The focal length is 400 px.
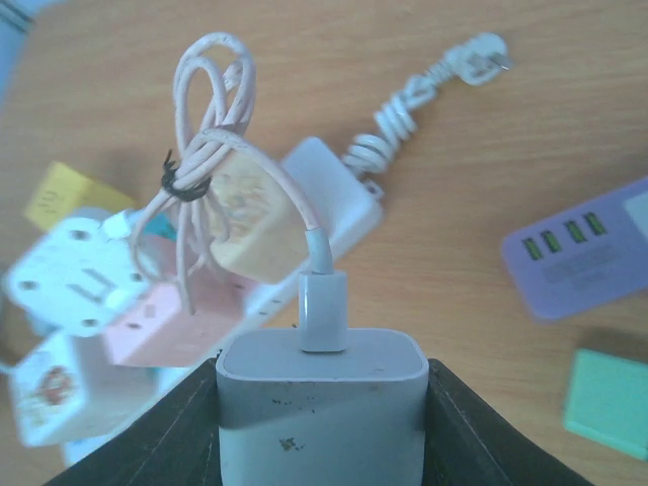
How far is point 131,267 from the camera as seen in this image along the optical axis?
0.21 metres

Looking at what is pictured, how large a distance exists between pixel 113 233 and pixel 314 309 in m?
0.15

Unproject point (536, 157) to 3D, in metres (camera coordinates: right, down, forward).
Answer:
(0.135, -0.052, 0.248)

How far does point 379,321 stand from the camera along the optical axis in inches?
10.21

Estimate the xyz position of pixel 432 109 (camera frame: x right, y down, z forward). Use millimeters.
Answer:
(81, -94, 287)

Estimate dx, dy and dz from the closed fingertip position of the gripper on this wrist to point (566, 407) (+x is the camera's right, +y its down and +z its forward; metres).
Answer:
(0.116, 0.046, 0.091)

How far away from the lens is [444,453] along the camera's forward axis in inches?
2.96

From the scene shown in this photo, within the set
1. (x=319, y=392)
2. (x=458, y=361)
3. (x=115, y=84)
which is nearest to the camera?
(x=319, y=392)

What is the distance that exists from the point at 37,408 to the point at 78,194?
0.575 ft

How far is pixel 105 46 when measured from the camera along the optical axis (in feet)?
1.66

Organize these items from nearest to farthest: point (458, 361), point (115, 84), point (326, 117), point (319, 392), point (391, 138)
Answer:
point (319, 392), point (458, 361), point (391, 138), point (326, 117), point (115, 84)

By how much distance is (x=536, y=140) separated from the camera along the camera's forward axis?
25.1 cm

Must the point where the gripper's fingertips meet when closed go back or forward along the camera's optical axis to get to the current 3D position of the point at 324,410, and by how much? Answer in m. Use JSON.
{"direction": "back", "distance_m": 0.018}

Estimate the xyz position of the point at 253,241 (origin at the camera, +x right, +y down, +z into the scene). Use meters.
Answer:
(-0.036, 0.001, 0.211)

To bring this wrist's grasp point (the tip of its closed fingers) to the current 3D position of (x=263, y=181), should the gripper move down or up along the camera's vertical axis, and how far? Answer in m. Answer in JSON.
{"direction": "up", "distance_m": 0.065}

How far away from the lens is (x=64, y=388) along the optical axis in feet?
0.77

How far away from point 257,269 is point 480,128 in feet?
0.58

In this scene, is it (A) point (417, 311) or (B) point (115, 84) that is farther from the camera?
(B) point (115, 84)

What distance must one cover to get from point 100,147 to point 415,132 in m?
0.35

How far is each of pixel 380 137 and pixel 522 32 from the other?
126 mm

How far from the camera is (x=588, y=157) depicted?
23.6cm

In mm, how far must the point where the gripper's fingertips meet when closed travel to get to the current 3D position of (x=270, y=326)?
199

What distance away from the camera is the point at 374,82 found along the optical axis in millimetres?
316

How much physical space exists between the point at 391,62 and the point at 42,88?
0.50 meters

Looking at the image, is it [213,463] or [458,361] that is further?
[458,361]

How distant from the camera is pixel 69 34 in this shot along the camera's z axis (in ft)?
1.82

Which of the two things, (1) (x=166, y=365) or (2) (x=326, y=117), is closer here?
(1) (x=166, y=365)
